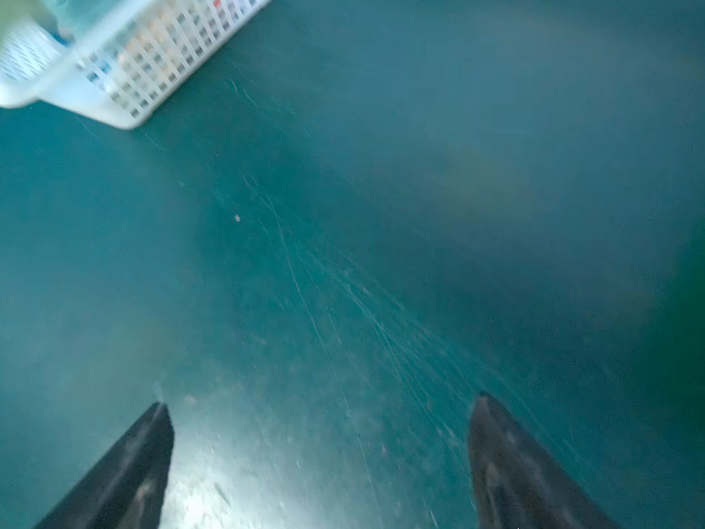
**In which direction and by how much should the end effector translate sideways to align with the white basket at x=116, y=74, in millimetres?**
left: 130

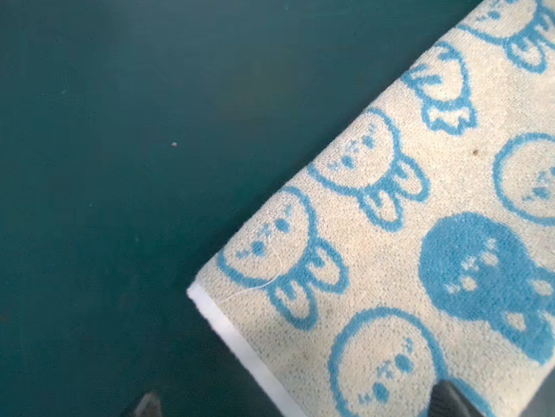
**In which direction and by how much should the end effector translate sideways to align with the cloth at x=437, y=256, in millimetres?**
right: 71

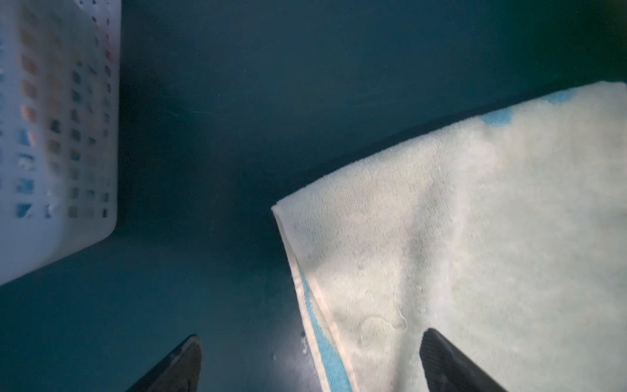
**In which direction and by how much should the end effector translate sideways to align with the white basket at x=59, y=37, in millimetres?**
left: 133

